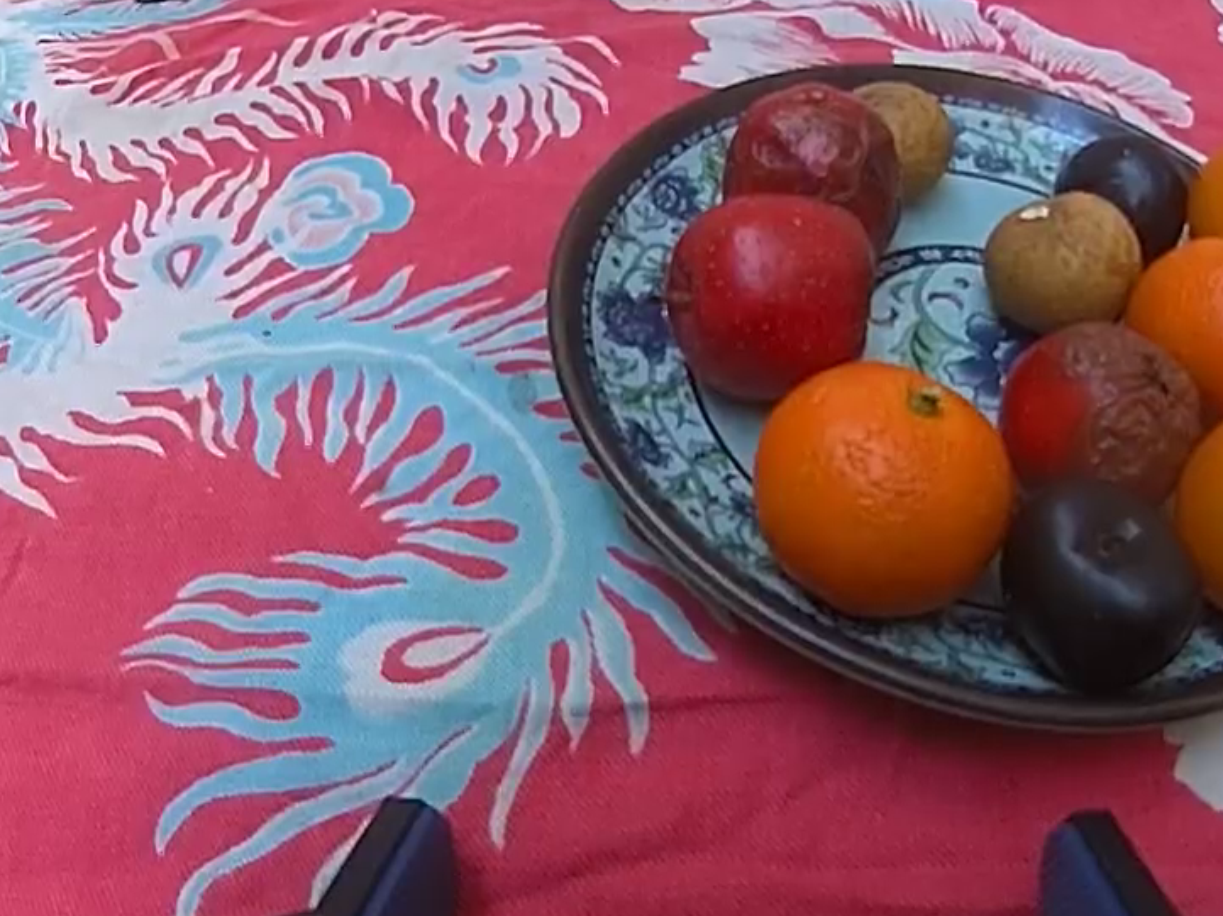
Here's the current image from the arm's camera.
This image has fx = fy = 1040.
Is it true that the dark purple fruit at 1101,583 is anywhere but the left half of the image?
Yes
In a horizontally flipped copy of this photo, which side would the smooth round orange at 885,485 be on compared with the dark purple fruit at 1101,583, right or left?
Right
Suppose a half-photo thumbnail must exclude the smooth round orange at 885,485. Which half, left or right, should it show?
Left
